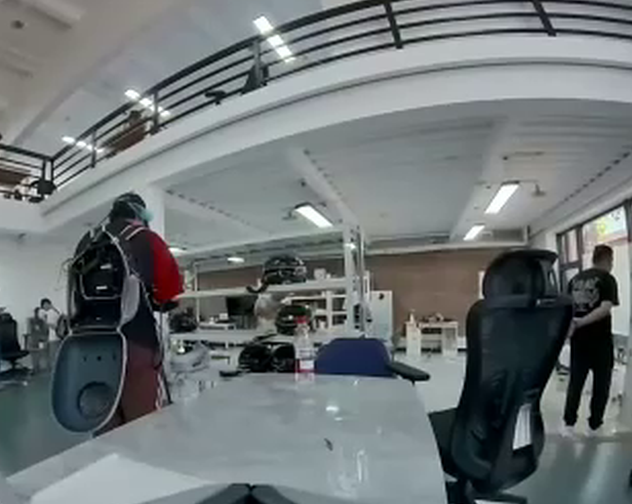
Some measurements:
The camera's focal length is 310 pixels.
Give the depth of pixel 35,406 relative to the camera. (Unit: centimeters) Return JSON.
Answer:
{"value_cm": 244.5}
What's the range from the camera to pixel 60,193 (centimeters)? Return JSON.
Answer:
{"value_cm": 346.6}
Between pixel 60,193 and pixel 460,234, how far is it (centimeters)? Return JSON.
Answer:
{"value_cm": 603.8}
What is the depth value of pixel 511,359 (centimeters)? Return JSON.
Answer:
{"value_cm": 94.7}
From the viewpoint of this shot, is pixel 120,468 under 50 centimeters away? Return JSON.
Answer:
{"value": true}
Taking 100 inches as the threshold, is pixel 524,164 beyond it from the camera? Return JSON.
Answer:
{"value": true}
